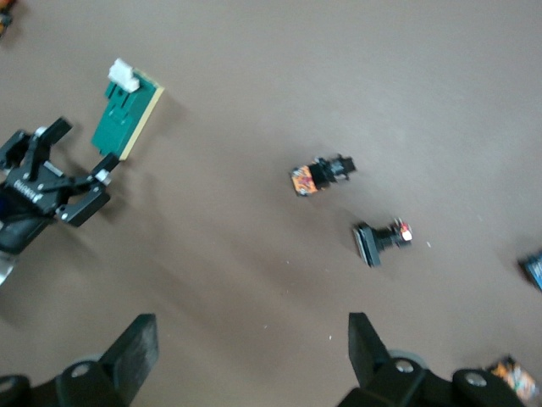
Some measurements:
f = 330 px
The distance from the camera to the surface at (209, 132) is 45.0 cm.
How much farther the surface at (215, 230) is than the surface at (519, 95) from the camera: 10.4 cm.
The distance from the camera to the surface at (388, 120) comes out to 40.0 cm.
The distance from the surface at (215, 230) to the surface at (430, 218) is 28.7 cm.
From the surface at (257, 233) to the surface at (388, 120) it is 22.5 cm.
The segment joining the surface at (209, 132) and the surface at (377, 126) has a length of 22.1 cm.
